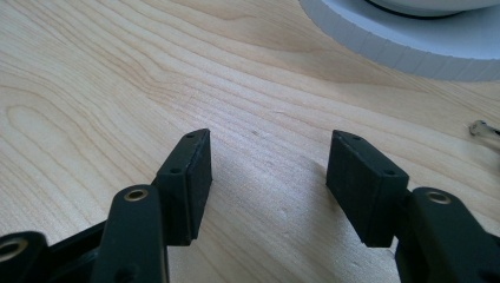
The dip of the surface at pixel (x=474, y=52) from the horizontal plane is 1 deg.
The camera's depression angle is 61 deg.
